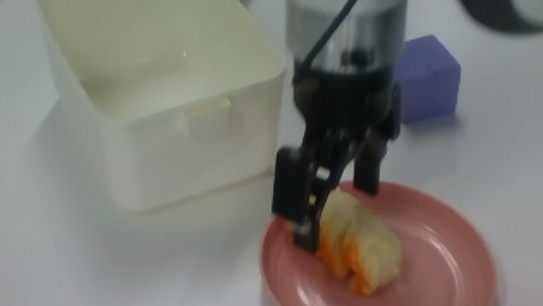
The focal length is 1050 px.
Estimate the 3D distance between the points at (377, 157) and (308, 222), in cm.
10.0
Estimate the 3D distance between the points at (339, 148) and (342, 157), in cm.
0.7
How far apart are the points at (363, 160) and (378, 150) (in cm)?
3.4
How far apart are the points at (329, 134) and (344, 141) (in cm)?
2.1
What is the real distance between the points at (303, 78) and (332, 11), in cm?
7.2
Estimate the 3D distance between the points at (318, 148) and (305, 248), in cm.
9.0
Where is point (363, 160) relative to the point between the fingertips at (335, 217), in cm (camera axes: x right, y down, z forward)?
2.5, -4.5, 1.3
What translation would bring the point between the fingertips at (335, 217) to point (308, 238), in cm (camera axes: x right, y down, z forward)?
-3.0, 0.8, -4.4
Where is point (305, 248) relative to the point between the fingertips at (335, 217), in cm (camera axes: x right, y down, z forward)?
-3.2, 1.7, -4.3
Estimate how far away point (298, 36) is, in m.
0.75
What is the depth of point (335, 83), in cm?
75.6
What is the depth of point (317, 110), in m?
0.78
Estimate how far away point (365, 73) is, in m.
0.76
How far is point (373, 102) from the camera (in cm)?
76.7
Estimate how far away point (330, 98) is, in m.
0.76
